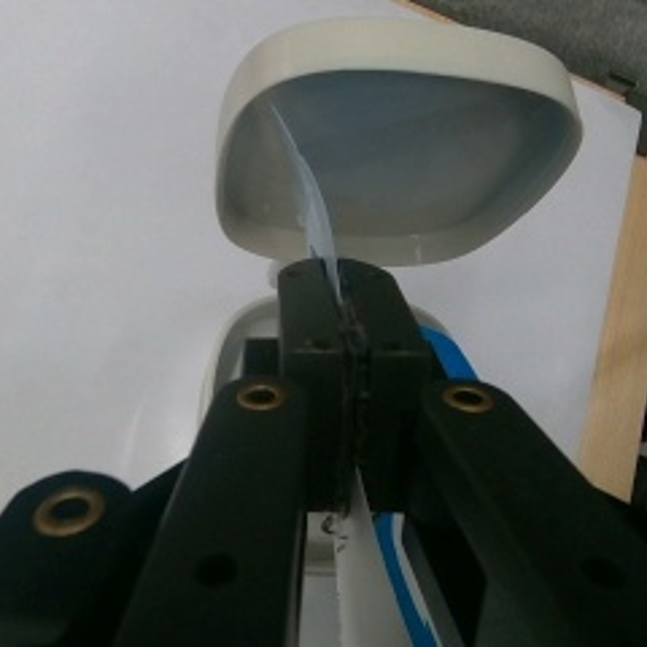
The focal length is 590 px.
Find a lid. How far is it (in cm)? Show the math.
Position in the image: (427, 106)
Endpoints: (219, 130), (572, 153)
Size in the image = sqrt((572 - 219)^2 + (153 - 130)^2) = 354 px
True size: about 7.2 cm
Distance = focal length * true size / size in the image = 590 * 7.2 / 354 = 12.0 cm
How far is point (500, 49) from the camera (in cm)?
10.1
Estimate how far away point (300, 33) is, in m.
0.100
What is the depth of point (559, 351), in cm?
29.6
